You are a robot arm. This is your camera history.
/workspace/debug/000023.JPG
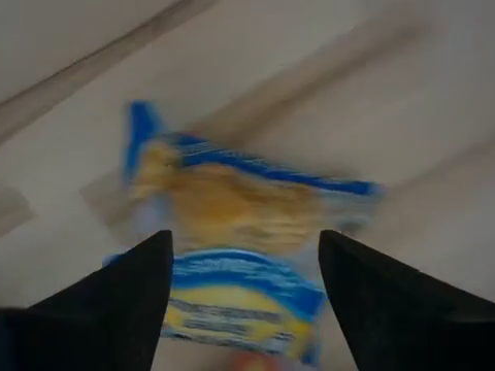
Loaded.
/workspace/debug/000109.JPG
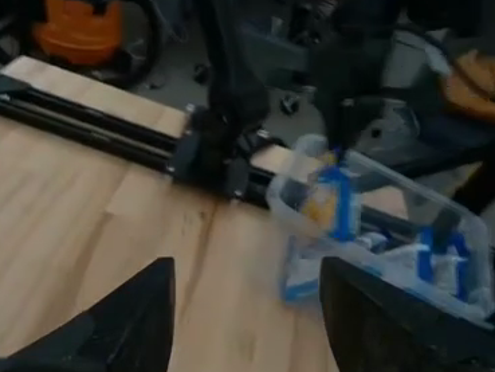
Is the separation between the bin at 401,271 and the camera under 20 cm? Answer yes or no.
No.
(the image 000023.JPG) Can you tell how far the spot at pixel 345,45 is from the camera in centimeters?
18.3 cm.
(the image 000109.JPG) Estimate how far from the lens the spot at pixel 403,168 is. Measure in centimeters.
61.4 cm.
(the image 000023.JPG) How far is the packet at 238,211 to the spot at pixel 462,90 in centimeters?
15.0 cm.
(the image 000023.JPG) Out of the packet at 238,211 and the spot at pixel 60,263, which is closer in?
The packet at 238,211.
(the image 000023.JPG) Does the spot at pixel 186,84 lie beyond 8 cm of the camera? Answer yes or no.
Yes.
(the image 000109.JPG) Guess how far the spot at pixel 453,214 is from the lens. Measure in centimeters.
59.3 cm.
